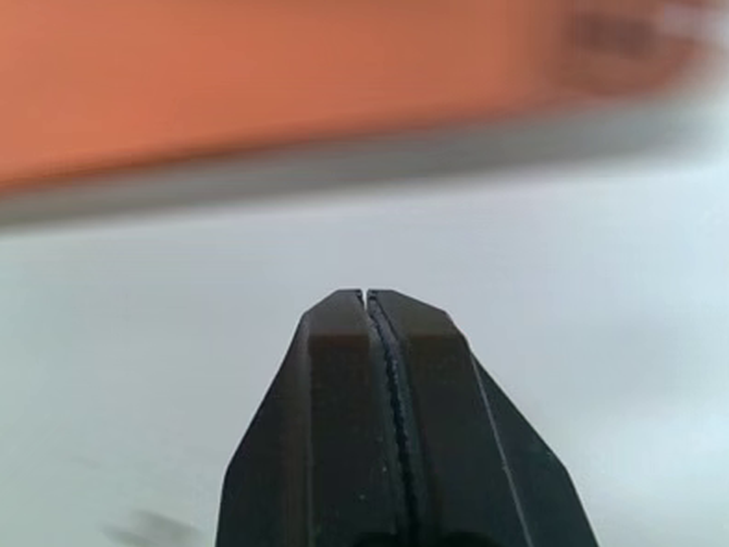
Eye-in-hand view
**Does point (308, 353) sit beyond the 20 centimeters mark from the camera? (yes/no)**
No

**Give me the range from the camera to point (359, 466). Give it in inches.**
2.5 inches

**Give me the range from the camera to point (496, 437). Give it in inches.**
2.7 inches

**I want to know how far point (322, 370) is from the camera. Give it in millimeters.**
73 millimeters

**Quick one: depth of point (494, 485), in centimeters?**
6.4 centimeters

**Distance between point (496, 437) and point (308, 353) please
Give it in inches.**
0.8 inches

